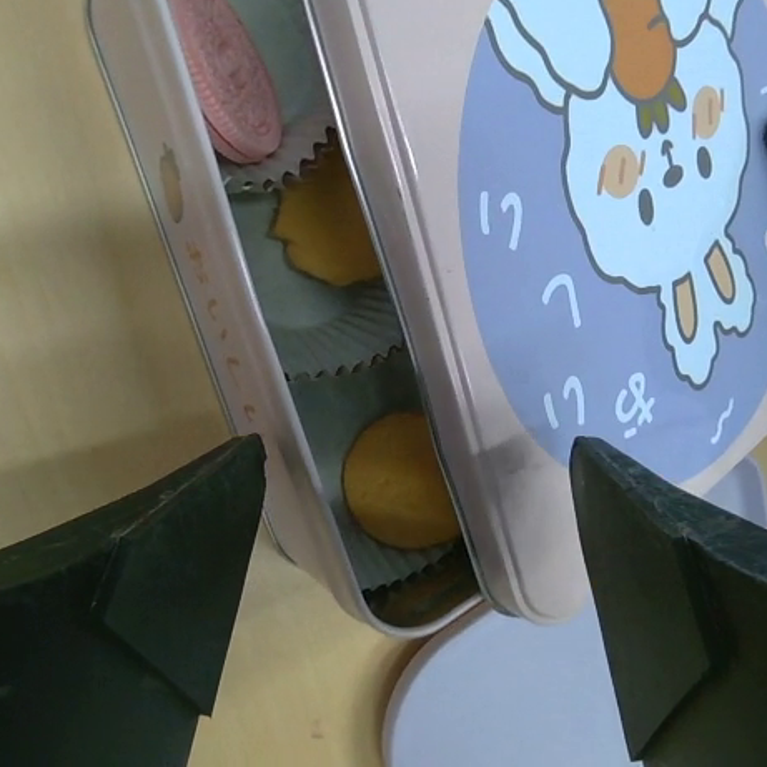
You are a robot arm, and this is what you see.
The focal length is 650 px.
If a scanner bar swept this photo starting at its right side, which would it pass over later, the lid near 598,247 or the paper cup near 328,330? Answer in JSON. -> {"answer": "the paper cup"}
Suppose someone rolled the lid near 598,247 directly at the paper cup near 328,330. Would it head toward the left or right of the photo? Answer in JSON. -> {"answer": "left"}
